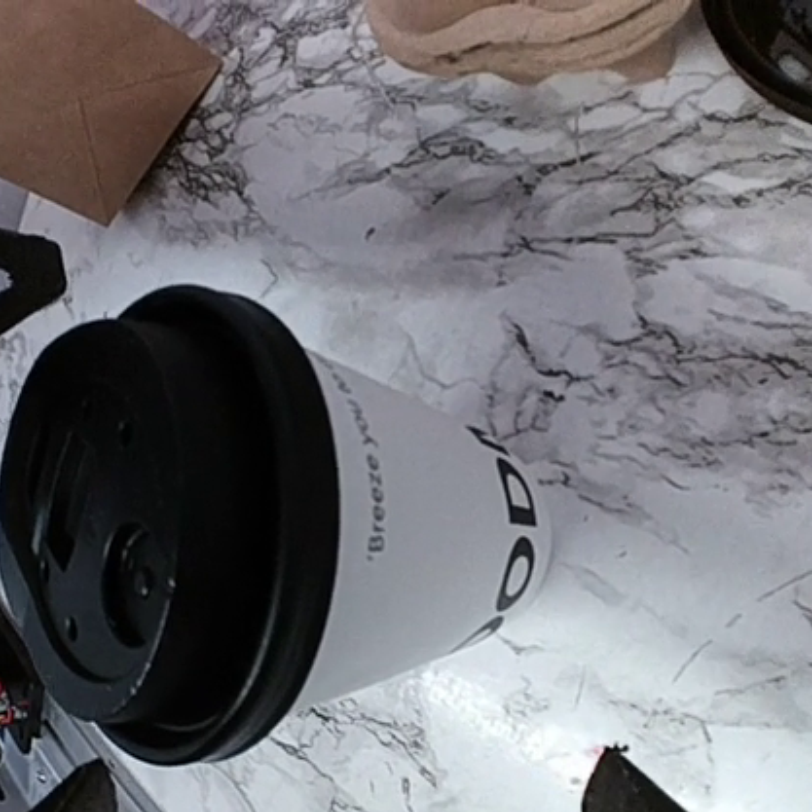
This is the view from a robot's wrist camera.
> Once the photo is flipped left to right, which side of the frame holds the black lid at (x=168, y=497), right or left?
Right
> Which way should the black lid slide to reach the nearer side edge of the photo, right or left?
Left
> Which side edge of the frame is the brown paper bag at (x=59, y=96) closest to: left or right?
Left
